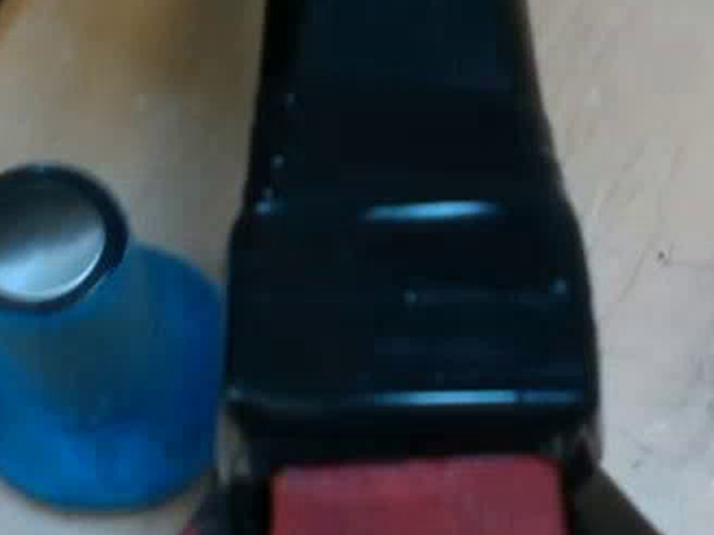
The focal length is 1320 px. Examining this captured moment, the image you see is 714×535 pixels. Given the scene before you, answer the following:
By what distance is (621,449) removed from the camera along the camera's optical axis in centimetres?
24.4

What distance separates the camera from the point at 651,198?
0.866 ft

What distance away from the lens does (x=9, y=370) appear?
209 millimetres

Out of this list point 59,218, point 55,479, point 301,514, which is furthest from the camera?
point 55,479

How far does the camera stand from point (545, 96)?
0.272 m

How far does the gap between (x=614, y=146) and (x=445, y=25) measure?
17.0 cm

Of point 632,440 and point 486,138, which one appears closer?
point 486,138

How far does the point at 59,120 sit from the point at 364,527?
0.645 feet

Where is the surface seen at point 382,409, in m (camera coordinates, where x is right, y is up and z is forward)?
(0.002, -0.009, 0.086)

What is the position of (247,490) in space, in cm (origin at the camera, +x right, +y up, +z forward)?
(-0.8, -1.6, 9.4)

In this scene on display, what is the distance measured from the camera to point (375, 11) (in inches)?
4.17

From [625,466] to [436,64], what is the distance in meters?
0.155

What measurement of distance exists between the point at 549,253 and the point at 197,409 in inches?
5.74

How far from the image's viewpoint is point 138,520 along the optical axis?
0.776ft

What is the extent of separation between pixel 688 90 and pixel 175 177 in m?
0.107

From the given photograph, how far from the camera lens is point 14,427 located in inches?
8.95

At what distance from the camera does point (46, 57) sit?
272 millimetres

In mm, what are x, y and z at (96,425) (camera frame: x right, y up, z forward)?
(-44, -26, 221)

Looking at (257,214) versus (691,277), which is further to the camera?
(691,277)

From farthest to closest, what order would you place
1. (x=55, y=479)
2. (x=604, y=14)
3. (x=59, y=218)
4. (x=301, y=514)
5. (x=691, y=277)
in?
(x=604, y=14) → (x=691, y=277) → (x=55, y=479) → (x=59, y=218) → (x=301, y=514)

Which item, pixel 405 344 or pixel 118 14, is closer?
pixel 405 344

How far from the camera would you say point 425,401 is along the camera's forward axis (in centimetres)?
8.7
